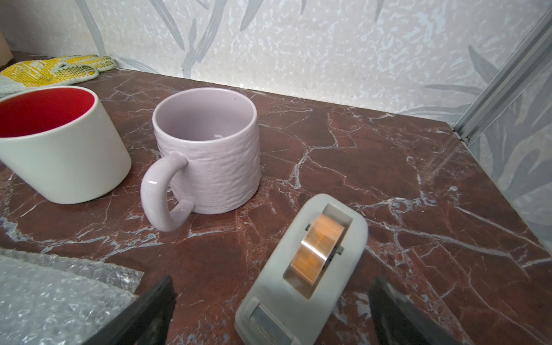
Relative to the bubble wrap at (x=56, y=306), is the lilac mug at (x=205, y=128) on the left or the right in the image? Right
Versus the lilac mug at (x=205, y=128), is the bubble wrap at (x=56, y=306) closer or farther in camera depth? Closer
Which vertical image direction should the gripper follow to line up with the bubble wrap at (x=56, y=306)? Down
